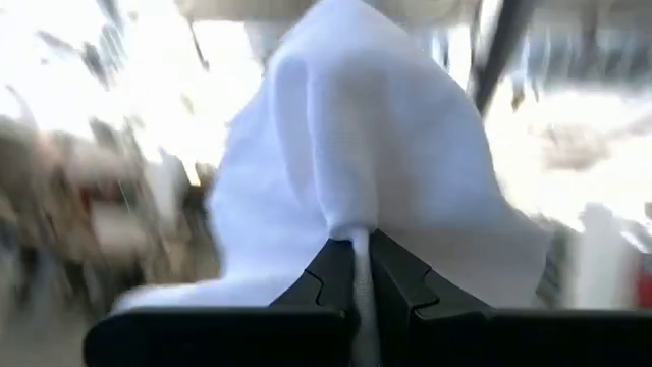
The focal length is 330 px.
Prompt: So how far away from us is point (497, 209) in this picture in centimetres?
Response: 12.9

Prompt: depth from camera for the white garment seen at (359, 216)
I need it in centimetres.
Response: 10.3

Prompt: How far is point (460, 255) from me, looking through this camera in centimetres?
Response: 12.8

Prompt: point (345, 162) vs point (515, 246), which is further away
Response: point (515, 246)

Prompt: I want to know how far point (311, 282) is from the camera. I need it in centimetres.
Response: 6.8

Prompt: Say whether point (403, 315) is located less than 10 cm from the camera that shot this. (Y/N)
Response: Y

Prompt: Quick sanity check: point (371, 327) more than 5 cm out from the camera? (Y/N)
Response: Y

